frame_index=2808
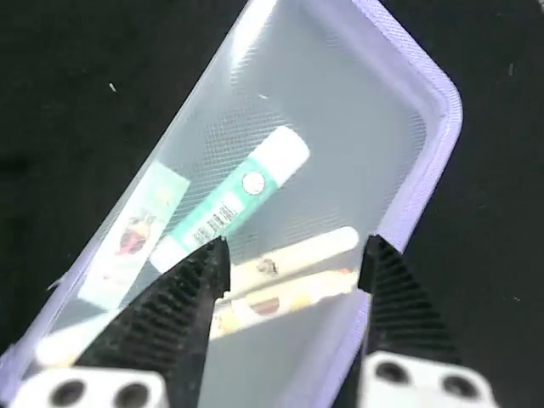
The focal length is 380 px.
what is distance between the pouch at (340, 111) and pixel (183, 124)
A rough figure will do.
0.09m.
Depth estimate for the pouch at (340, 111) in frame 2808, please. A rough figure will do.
0.22m.
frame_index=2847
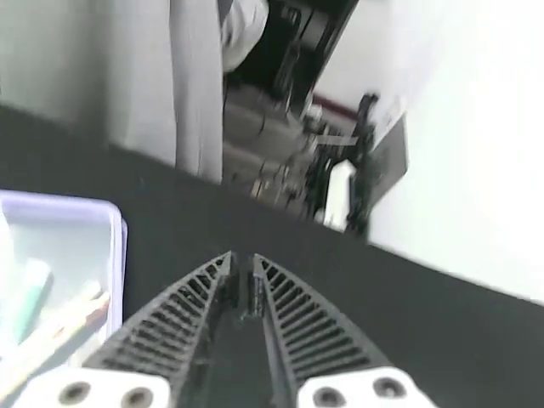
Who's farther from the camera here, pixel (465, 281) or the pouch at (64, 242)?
Pixel (465, 281).
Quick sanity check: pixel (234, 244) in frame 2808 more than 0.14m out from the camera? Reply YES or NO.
YES.
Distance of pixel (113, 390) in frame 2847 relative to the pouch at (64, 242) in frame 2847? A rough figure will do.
0.36m.
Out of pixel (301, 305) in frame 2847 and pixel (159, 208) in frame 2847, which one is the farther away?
Pixel (159, 208) in frame 2847.
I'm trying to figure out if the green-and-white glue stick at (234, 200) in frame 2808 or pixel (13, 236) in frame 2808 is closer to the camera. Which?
Pixel (13, 236) in frame 2808.
